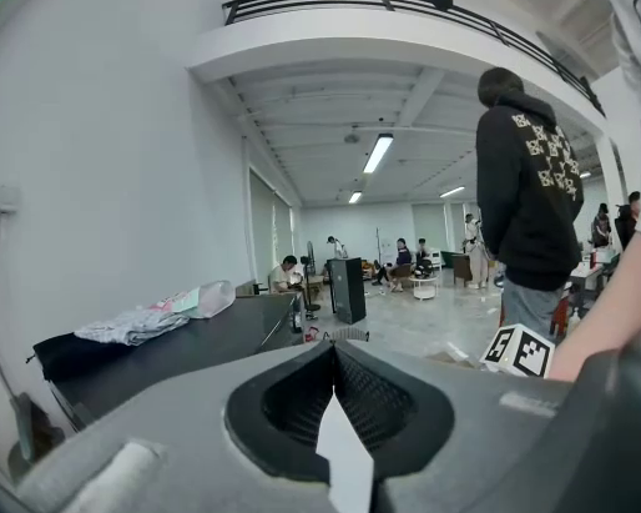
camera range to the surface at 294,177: 398.4 cm
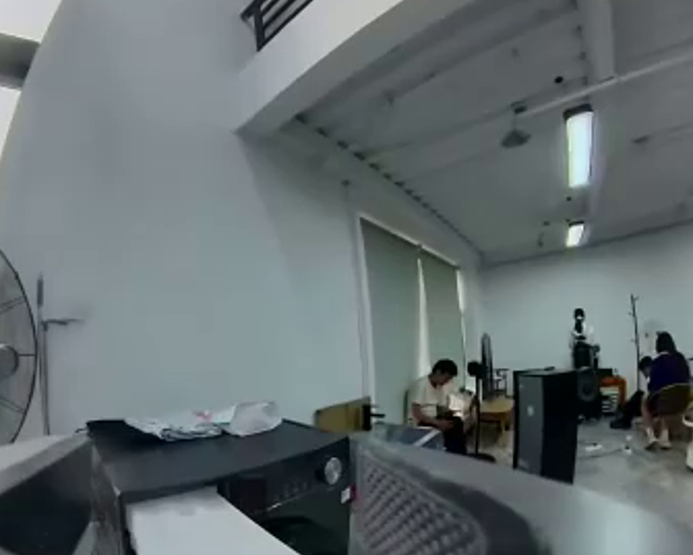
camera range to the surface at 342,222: 250.3 cm
